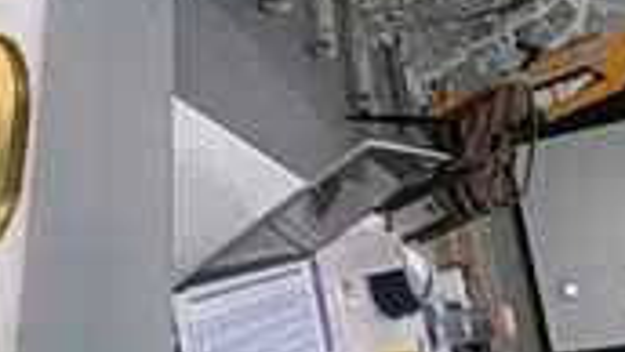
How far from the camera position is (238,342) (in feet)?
2.678

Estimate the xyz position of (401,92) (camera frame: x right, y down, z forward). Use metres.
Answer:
(0.553, -0.543, 5.130)

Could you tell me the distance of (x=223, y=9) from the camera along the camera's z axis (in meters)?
2.874

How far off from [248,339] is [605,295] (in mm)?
6943

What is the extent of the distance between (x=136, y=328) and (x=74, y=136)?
0.361ft

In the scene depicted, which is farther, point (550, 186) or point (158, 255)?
point (550, 186)

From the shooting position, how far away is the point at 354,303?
47.86 inches

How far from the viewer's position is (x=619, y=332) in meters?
7.152

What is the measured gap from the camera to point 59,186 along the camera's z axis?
15.29 inches

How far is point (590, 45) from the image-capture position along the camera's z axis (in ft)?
18.645

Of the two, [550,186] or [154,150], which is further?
[550,186]

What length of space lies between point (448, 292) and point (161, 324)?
50.95 inches

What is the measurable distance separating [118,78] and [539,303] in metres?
7.427

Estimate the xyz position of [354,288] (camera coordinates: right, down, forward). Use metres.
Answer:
(0.059, 0.169, 1.231)

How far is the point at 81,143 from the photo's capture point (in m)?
0.394

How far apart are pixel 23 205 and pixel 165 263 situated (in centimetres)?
9.2

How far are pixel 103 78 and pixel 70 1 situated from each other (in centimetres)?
6.3

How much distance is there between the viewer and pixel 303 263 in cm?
103.3

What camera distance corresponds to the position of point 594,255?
732.8 centimetres

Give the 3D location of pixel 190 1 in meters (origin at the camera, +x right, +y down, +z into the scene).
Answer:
(-0.417, -0.594, 2.623)
